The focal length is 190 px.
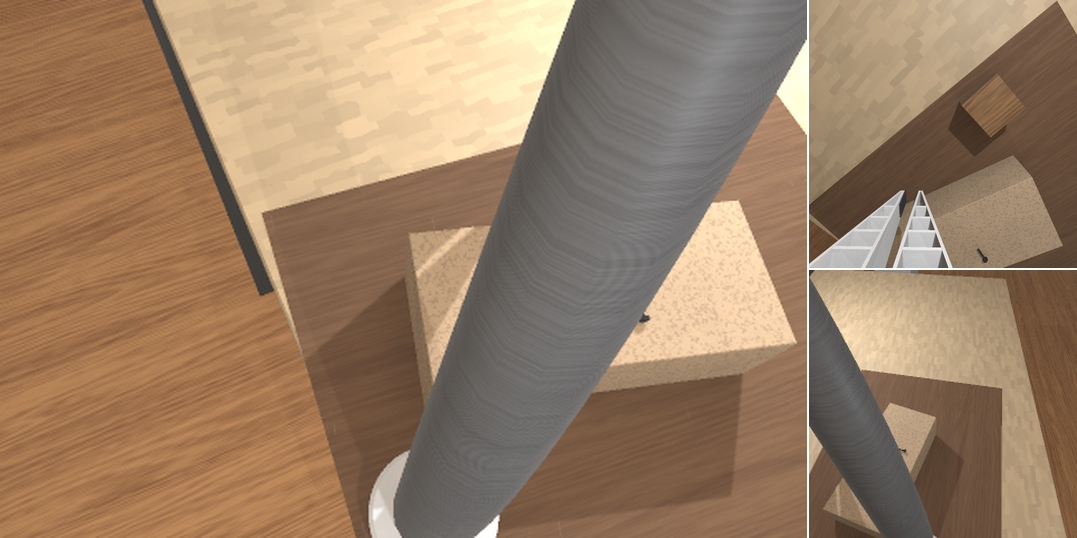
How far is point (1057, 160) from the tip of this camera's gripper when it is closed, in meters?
0.258

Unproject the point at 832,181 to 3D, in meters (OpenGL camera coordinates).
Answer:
(-0.190, -0.082, -0.333)

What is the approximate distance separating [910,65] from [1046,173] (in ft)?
0.900

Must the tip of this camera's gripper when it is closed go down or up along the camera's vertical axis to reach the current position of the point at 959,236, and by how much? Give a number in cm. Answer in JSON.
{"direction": "down", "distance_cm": 8.9}

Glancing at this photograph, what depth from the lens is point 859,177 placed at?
329 mm

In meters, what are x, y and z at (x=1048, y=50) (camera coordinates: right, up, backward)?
(0.146, 0.116, -0.268)

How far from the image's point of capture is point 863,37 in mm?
271

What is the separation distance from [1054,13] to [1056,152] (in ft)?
0.654

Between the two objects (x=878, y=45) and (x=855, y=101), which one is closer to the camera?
(x=878, y=45)

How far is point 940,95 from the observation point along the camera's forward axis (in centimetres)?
28.9

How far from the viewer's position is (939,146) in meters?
0.310

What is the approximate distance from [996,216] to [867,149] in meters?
0.219

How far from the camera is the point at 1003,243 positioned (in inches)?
10.46

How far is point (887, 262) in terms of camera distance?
280 mm

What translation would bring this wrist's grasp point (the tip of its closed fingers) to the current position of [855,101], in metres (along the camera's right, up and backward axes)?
(-0.108, 0.101, -0.136)

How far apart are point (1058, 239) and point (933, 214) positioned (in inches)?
6.75

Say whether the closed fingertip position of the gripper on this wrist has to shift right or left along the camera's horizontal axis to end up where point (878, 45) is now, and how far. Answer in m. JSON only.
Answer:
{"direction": "left", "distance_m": 0.065}

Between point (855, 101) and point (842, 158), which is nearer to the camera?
point (855, 101)

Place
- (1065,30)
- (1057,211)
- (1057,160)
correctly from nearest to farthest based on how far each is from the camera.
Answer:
(1065,30), (1057,160), (1057,211)

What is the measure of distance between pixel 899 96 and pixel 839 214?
0.242m

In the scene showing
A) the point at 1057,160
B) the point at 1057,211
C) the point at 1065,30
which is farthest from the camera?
the point at 1057,211

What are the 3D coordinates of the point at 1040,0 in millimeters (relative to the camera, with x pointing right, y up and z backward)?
(128, 175, -253)

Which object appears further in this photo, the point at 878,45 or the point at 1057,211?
the point at 1057,211

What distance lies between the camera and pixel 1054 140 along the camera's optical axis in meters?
0.302

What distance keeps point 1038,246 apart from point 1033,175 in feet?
0.338

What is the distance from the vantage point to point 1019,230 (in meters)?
0.259

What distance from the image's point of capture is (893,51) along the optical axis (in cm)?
27.5
